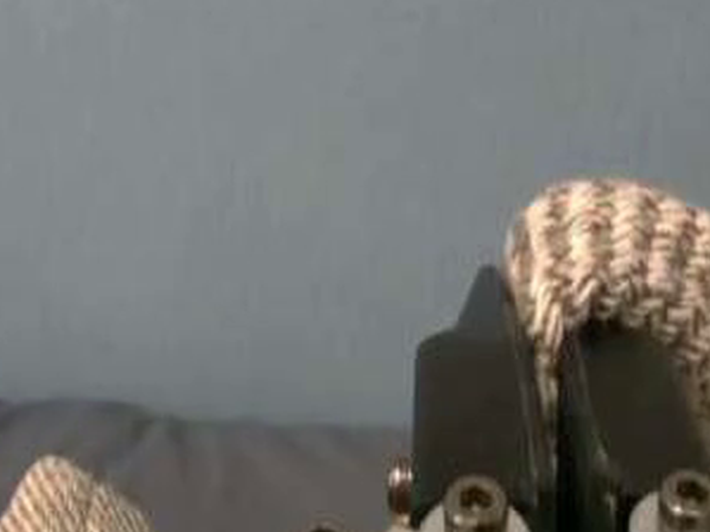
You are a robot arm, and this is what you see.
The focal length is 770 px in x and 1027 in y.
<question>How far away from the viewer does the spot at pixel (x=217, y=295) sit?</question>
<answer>About 56.5 centimeters</answer>
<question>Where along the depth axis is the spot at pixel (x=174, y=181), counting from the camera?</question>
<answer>About 54.1 centimeters</answer>
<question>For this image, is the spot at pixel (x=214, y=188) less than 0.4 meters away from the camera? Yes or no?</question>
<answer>No</answer>
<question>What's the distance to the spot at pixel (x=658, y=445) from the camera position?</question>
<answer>About 9.3 centimeters</answer>
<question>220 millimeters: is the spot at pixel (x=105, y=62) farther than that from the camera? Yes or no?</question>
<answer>Yes</answer>
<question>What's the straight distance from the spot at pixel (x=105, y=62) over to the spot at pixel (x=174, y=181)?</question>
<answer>About 6.9 centimeters</answer>
